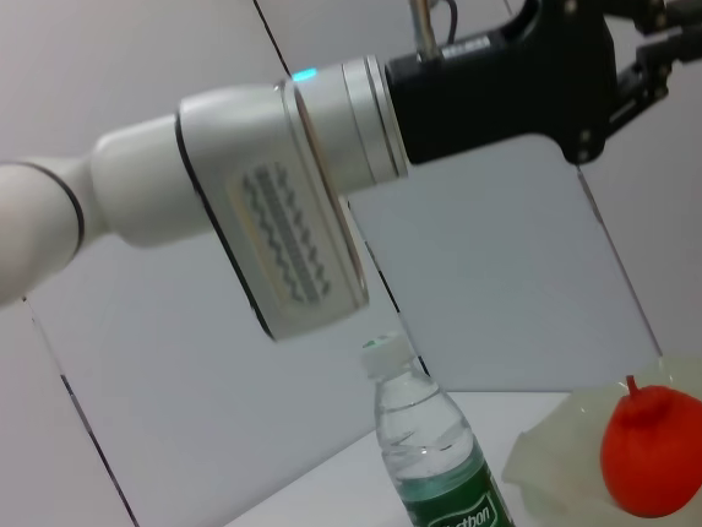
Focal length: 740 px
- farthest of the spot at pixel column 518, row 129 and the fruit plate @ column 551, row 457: the fruit plate @ column 551, row 457
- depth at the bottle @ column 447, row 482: 18 inches
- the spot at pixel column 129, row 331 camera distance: 34 inches
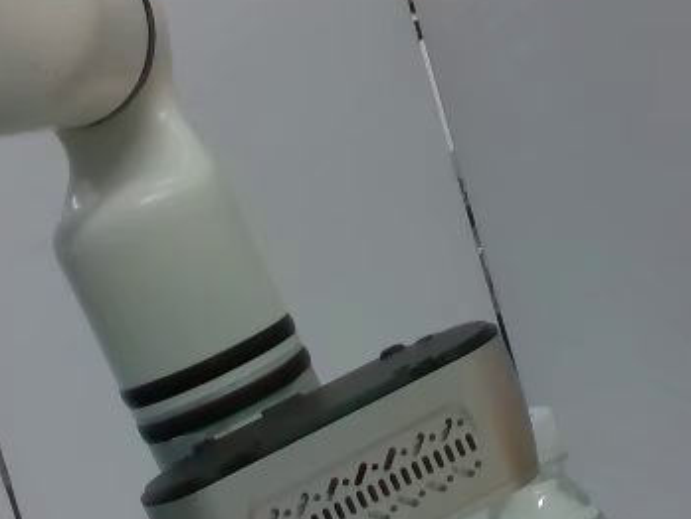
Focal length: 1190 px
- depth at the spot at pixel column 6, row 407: 33 inches
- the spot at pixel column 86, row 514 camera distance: 34 inches
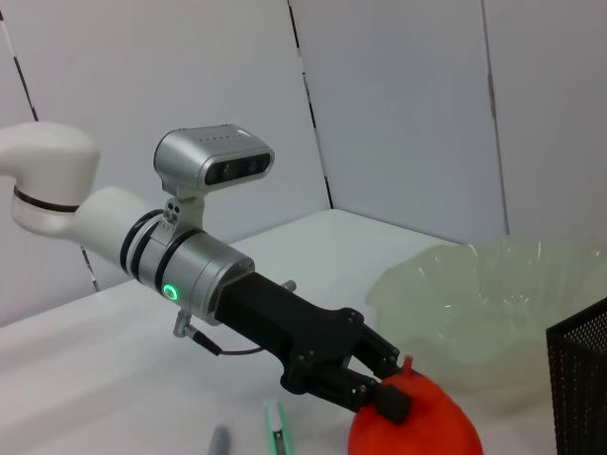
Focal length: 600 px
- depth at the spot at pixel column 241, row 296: 16 inches
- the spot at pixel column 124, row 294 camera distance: 34 inches
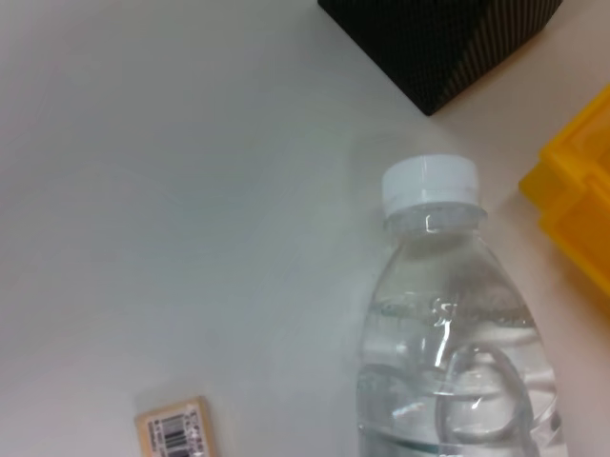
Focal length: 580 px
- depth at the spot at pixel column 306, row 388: 8 inches
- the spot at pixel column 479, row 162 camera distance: 9 inches
